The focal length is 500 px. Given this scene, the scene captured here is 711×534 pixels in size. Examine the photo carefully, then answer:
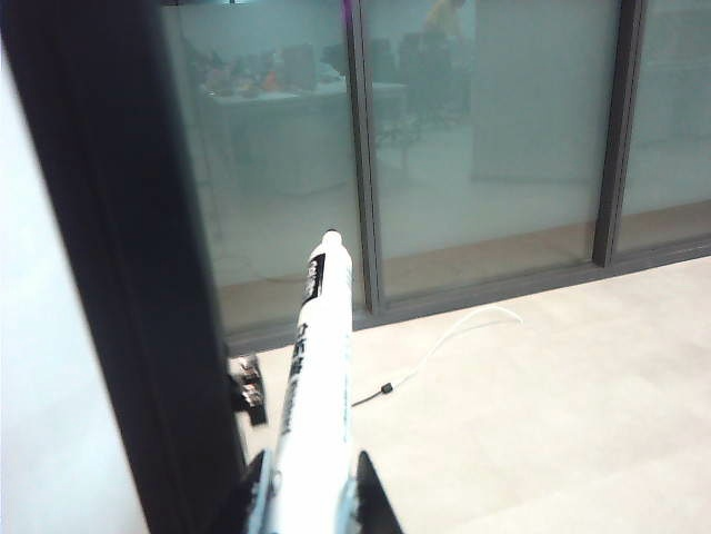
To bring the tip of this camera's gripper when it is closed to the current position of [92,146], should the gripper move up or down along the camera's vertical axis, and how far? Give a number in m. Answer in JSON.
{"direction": "up", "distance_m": 0.066}

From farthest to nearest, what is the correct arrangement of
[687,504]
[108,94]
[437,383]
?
1. [437,383]
2. [687,504]
3. [108,94]

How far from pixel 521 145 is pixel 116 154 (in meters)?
2.019

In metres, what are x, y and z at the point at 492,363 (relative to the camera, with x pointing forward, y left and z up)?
(1.775, -0.459, -0.343)

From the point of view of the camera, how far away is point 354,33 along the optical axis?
1.600 m

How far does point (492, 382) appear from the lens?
5.496 feet

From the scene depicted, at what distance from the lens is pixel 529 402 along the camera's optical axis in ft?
5.171

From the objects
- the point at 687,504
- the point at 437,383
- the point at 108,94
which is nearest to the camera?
the point at 108,94

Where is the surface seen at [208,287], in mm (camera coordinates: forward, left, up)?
(143, 43, -6)

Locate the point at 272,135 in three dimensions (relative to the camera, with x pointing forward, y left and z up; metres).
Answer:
(1.692, 0.298, 0.435)

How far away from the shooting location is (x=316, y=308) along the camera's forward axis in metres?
0.143

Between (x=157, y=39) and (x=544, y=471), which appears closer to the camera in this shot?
(x=157, y=39)

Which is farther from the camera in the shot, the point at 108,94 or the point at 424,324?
the point at 424,324

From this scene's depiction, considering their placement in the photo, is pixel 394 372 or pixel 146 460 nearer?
pixel 146 460

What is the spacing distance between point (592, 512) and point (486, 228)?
114.6 cm

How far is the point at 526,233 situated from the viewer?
7.029ft

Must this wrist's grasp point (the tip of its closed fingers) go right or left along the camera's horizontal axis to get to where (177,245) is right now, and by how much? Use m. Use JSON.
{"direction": "left", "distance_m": 0.040}

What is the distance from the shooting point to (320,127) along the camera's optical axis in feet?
5.657

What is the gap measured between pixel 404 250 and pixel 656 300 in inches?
42.16

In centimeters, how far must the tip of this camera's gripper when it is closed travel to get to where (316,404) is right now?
1.3

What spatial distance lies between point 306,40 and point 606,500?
153.5 cm

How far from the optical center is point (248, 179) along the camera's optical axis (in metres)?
1.726

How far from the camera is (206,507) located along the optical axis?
16.7cm

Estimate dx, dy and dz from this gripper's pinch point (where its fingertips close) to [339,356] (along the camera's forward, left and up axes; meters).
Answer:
(0.030, -0.003, 0.014)

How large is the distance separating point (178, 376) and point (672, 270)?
104.12 inches

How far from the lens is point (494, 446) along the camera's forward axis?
1.409 m

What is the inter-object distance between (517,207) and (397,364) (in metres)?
0.830
